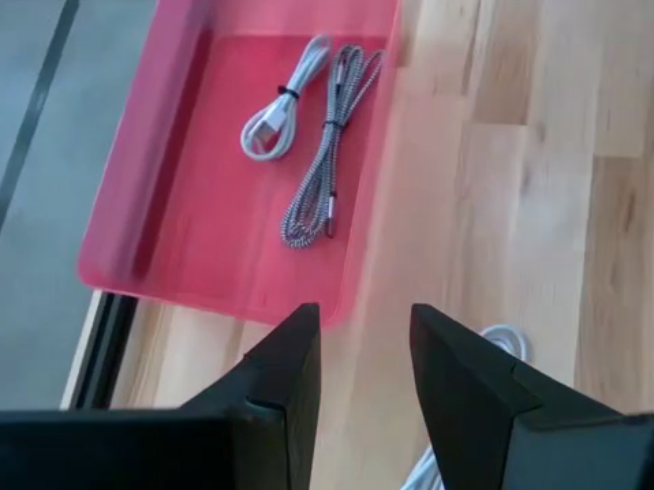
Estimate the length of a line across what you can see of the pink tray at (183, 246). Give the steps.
Actual size ≈ 19.2 cm
Edges: (120, 124), (378, 169)
Apparent size = sqrt((378 - 120)^2 + (169 - 124)^2) = 262 px
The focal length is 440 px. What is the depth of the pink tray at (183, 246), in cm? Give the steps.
Distance from the camera = focal length * actual size / apparent size = 440 * 19.2 / 262 = 32.2 cm
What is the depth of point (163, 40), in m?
0.340
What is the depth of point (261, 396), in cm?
6.3
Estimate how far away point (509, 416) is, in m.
0.060
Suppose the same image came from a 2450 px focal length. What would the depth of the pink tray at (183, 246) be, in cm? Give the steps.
Distance from the camera = focal length * actual size / apparent size = 2450 * 19.2 / 262 = 179.5 cm
